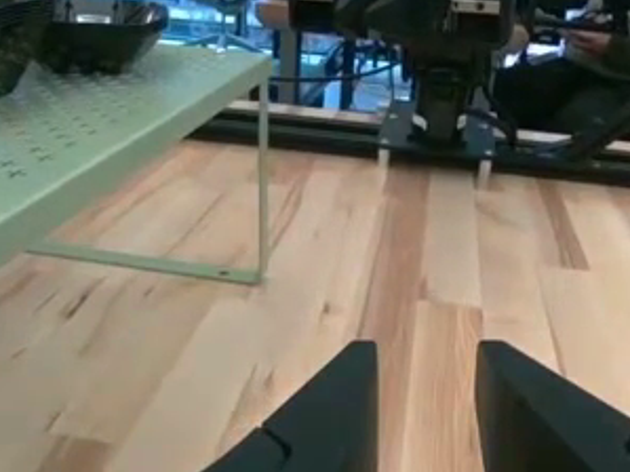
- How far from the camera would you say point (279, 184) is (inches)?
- 26in
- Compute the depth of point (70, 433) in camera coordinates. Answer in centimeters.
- 33cm
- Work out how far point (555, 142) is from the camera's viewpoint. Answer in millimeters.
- 807mm
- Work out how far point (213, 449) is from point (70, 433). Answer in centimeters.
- 7cm
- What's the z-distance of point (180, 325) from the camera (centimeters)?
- 43cm
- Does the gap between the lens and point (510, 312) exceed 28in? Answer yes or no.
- No
